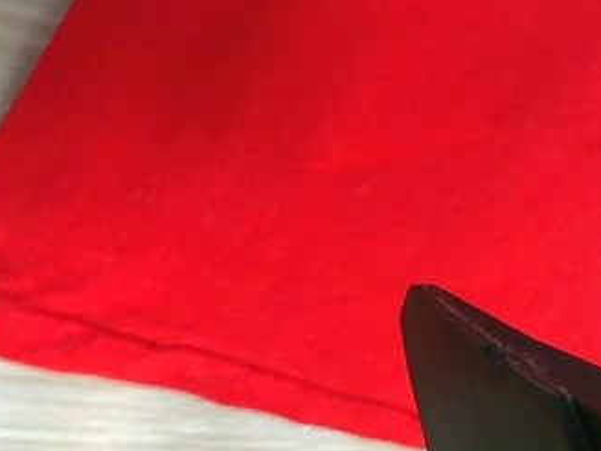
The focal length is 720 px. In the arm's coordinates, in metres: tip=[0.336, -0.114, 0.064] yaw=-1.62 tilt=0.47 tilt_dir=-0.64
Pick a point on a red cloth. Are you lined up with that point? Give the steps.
Red cloth: at (445, 23)
Where the gripper would land: (150, 188)
Gap right in the picture ≈ 0.080 m
Gap up in the picture ≈ 0.040 m
Picture right, in the arm's axes = (cos(yaw), sin(yaw)) = (cos(-1.62), sin(-1.62)) = (-0.049, -0.999)
Picture up, in the arm's axes = (-sin(yaw), cos(yaw)) = (0.999, -0.049)
Move = gap right × picture right + gap up × picture up = 0.080 × (-0.049, -0.999) + 0.040 × (0.999, -0.049) = (0.036, -0.082) m
Goal = tip + move = (0.336, -0.114) + (0.036, -0.082) = (0.372, -0.196) m
Distance to move = √(0.036² + (-0.082)²) = 0.090 m
Lined up (within 0.02 m)? 0.090 ≥ 0.02, so no
